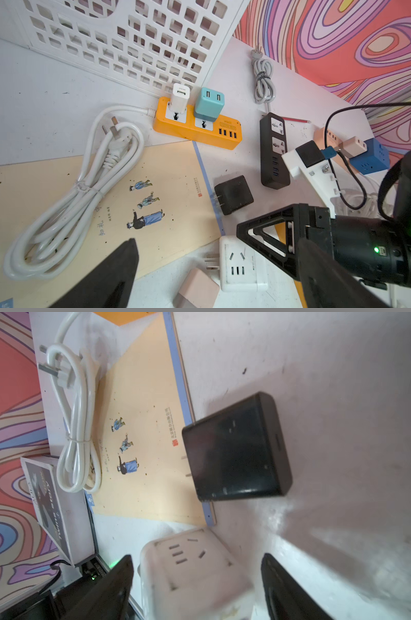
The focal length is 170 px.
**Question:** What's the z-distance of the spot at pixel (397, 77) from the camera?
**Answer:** 23 inches

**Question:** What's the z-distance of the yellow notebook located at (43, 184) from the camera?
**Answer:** 9 inches

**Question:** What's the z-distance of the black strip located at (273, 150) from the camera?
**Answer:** 14 inches

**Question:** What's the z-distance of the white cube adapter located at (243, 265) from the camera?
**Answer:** 9 inches

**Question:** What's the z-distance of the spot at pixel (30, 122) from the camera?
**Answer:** 9 inches

